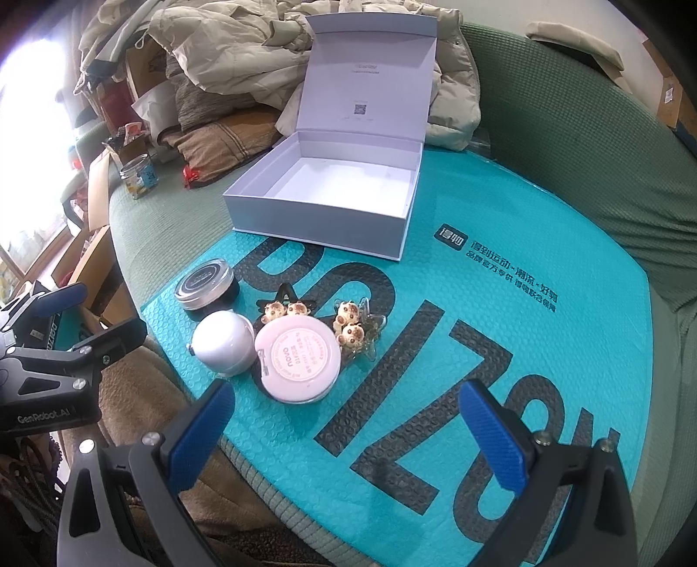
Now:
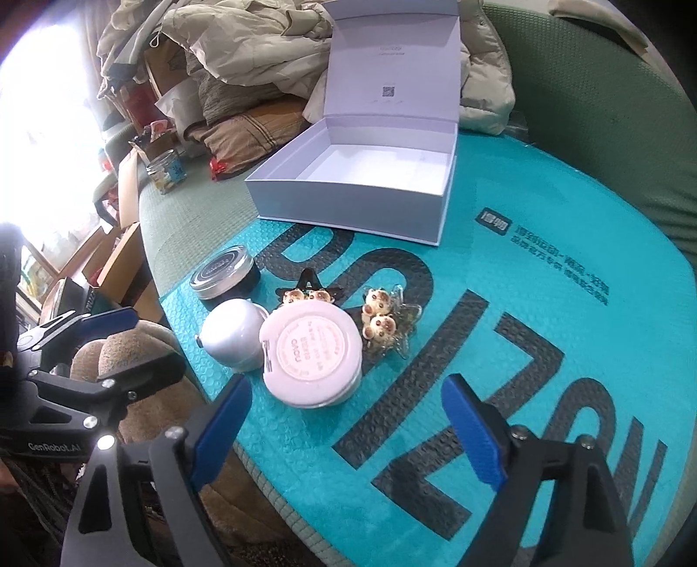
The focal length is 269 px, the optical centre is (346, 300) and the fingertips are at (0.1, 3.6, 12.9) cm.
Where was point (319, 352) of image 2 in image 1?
[307, 358]
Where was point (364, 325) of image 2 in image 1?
[336, 333]
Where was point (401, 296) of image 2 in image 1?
[367, 307]
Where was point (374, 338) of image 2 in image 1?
[346, 344]
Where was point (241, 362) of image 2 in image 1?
[231, 368]
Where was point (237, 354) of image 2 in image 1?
[227, 361]
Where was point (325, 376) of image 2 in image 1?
[313, 377]
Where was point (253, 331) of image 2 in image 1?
[241, 341]
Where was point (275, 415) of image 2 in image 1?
[261, 414]
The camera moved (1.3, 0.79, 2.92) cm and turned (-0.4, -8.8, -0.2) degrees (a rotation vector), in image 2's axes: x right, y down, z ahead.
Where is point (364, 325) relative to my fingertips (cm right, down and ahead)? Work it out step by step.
Same point in image 1: (336, 333)
Lens distortion: small
Corrected for the turn = (336, 333) rotated by (0.4, 8.8, 0.2) degrees = (377, 331)
Parallax in x = 377 - 364 = 13 px
Pixels from centre = 377 - 346 = 31 px
Depth = (focal length · move right - pixels from centre · move ahead) / parallax = (269 · 1.3 - 31 · 2.92) / 13 = (349.7 - 90.52) / 13 = 259.18 / 13 = 19.9 cm
Right of the camera = (x - centre x) · depth / focal length = (364 - 346) · 19.9 / 269 = 1.3 cm
Down from the camera = (y - centre y) · depth / focal length = (325 - 300) · 19.9 / 269 = 1.8 cm
Offset = (right, down, depth) - fingertips = (1.3, 1.8, 19.9) - (0.1, 3.6, 12.9) = (1.2, -1.8, 7.0) cm
If I closed now, would that point be between the fingertips? no
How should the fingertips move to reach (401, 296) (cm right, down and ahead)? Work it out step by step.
Same point in image 1: (367, 307)
Lens distortion: small
Corrected for the turn = (367, 307) rotated by (0.4, 8.8, 0.2) degrees = (409, 305)
Parallax in y = 305 - 296 = 9 px, too small to triangulate
Estimated depth ≈ 19.8 cm
Right of the camera = (x - centre x) · depth / focal length = (401 - 346) · 19.8 / 269 = 4.0 cm
Down from the camera = (y - centre y) · depth / focal length = (296 - 300) · 19.8 / 269 = -0.3 cm
Offset = (right, down, depth) - fingertips = (4.0, -0.3, 19.8) - (0.1, 3.6, 12.9) = (3.9, -3.9, 6.9) cm
If I closed now, would that point be between the fingertips? no
